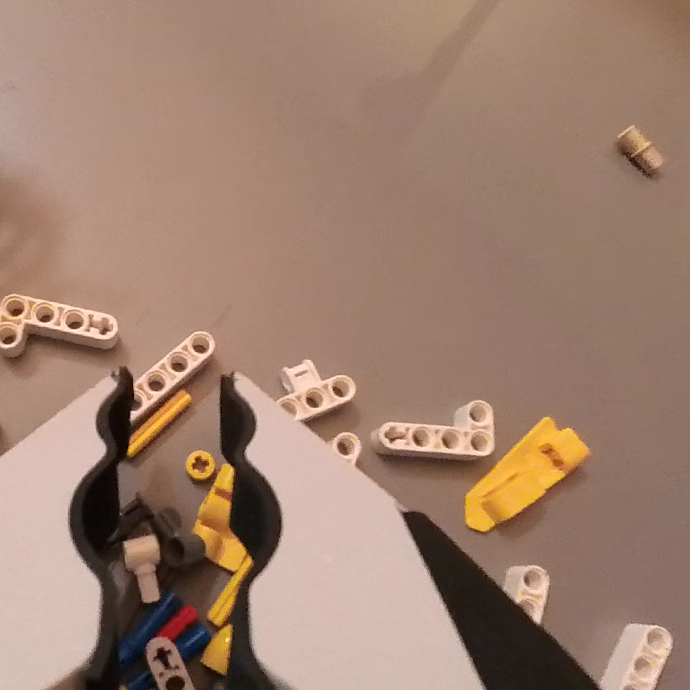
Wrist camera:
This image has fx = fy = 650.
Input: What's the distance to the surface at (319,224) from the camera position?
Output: It's about 0.205 m away.
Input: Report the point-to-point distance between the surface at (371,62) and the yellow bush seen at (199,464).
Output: Approximately 0.142 m.
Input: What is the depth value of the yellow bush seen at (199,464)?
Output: Roughly 0.167 m from the viewpoint.
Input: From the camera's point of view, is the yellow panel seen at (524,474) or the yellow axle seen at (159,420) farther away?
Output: The yellow panel is more distant.
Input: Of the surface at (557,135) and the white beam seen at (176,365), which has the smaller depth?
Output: The white beam seen at (176,365) is nearer the lens.
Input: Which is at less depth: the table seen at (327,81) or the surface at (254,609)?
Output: Looks like the surface at (254,609).
